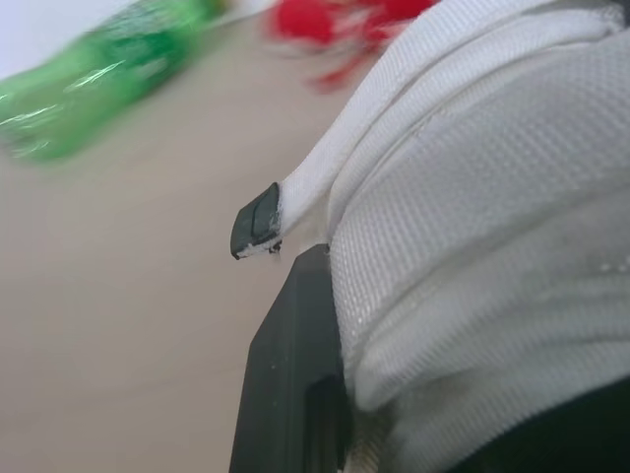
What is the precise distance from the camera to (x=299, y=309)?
6.0cm

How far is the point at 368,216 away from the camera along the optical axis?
62mm

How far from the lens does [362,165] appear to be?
0.233 feet

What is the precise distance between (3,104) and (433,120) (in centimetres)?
40.5

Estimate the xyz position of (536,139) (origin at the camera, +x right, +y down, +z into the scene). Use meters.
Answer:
(0.036, -0.016, 0.063)

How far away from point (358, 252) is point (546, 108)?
4.0cm

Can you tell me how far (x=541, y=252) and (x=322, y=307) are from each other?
36 millimetres

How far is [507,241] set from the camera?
0.061m

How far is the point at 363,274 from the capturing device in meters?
0.060

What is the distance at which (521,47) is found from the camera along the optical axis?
0.062 metres

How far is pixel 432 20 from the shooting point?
0.068 m

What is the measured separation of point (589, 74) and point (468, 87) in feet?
0.067

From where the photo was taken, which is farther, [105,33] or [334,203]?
[105,33]

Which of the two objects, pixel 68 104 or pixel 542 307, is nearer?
pixel 542 307

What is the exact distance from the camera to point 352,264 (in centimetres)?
6.2

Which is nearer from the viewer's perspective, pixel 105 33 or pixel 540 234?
pixel 540 234

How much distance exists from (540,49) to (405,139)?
0.085ft

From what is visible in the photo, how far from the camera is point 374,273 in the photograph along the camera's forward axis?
0.193 ft

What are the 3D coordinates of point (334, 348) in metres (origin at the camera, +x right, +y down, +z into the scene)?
(0.002, 0.016, 0.055)

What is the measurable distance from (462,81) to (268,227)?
5.1cm

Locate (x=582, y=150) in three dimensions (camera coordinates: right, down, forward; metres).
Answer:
(0.041, -0.013, 0.060)
